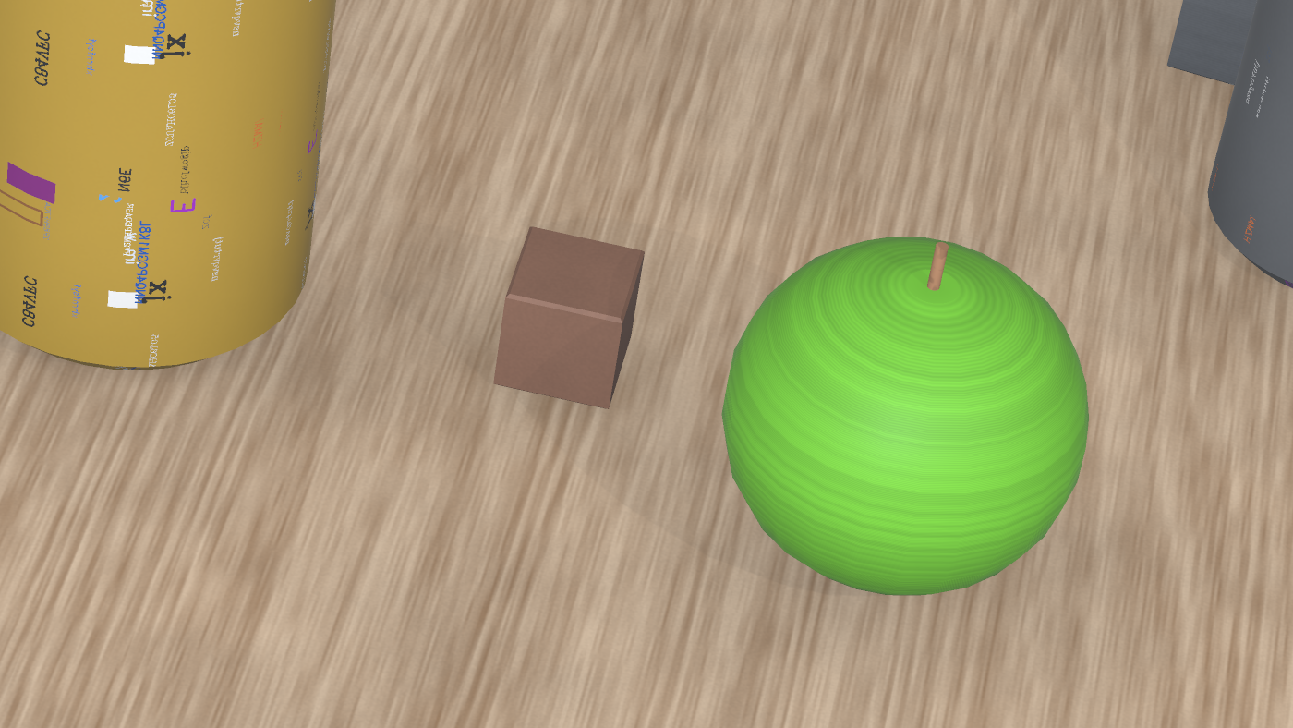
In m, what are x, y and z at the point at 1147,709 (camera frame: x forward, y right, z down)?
(0.901, 0.099, 0.069)

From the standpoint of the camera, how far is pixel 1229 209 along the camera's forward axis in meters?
1.009

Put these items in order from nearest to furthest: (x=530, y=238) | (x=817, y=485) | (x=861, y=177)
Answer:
(x=817, y=485)
(x=530, y=238)
(x=861, y=177)

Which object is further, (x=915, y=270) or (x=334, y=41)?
(x=334, y=41)

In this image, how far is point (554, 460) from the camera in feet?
3.068

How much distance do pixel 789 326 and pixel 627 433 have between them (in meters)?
0.069

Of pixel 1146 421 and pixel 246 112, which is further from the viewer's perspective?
pixel 1146 421

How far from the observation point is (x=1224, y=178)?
39.77 inches

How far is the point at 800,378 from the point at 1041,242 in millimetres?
148

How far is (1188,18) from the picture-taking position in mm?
1060

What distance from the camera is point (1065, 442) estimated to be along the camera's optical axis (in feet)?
2.913

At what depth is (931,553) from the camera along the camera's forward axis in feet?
2.898

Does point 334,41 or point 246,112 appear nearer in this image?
point 246,112

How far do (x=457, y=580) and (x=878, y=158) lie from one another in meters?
0.178

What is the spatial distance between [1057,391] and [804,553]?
59mm

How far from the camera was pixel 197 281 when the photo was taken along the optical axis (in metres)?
0.921

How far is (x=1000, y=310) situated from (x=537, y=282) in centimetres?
10.6

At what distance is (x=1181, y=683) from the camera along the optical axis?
2.979ft

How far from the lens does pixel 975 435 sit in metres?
0.874

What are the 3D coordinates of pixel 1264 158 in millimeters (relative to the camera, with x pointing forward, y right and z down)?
(993, 135, -45)

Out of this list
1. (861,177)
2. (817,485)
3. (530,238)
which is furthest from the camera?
(861,177)

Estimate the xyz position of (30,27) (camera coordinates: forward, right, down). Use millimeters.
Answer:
(883, -120, -66)

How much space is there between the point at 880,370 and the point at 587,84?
0.184 metres
